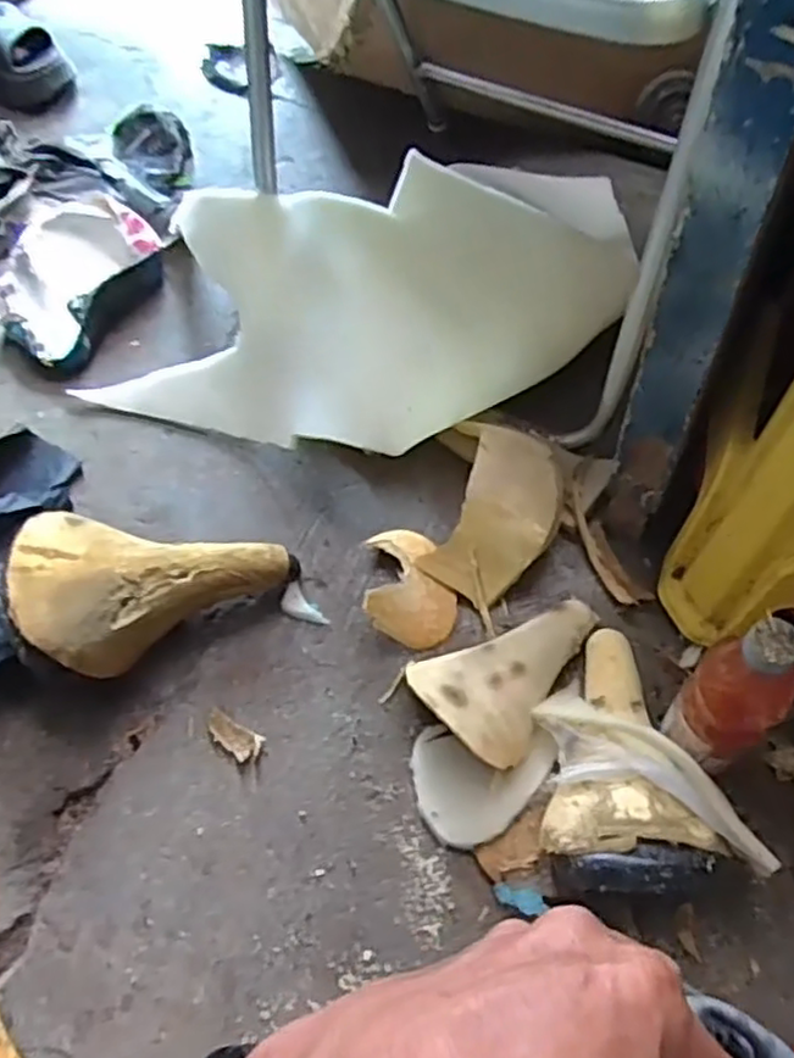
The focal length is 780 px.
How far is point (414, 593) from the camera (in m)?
0.713
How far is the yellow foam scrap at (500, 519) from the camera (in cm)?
75.8
